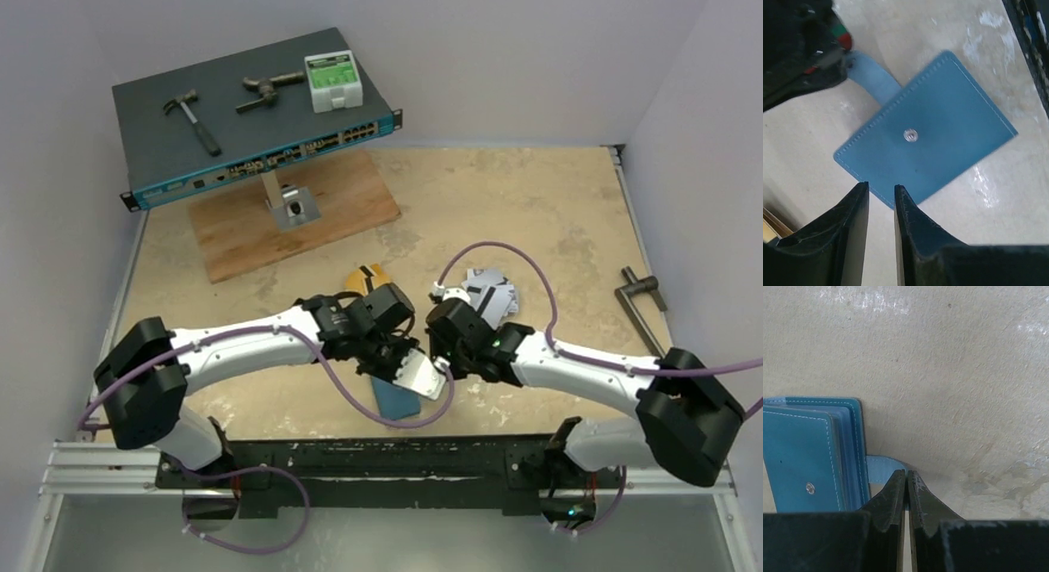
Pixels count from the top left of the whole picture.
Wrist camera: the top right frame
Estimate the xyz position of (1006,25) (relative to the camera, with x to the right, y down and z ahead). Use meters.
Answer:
(0.064, -0.076, 0.176)

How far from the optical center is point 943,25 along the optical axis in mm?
182

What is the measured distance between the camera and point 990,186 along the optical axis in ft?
0.695

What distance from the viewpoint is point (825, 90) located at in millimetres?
209

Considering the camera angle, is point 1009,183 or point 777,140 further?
point 777,140

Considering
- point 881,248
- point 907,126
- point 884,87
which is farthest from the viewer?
point 881,248

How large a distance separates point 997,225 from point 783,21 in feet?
0.688

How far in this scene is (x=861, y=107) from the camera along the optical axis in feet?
0.685

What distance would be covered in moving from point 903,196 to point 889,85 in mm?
101

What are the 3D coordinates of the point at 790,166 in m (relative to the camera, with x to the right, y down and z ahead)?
(-0.104, 0.021, 0.237)

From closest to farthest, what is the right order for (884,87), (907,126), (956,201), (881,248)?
(907,126)
(884,87)
(956,201)
(881,248)

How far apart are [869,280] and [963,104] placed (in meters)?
0.200

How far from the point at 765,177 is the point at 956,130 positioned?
7.22 inches

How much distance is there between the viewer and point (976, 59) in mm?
185

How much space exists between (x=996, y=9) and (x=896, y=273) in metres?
0.236

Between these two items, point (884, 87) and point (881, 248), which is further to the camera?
point (881, 248)

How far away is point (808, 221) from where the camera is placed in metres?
0.253

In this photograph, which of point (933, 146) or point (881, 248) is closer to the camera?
point (933, 146)

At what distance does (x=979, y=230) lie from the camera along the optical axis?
0.225 meters

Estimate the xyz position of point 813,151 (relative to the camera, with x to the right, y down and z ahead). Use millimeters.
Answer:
(-80, 8, 228)

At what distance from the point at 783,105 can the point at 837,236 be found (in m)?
0.175

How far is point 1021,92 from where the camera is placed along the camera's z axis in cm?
18.7

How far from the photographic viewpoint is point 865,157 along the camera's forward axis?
183mm
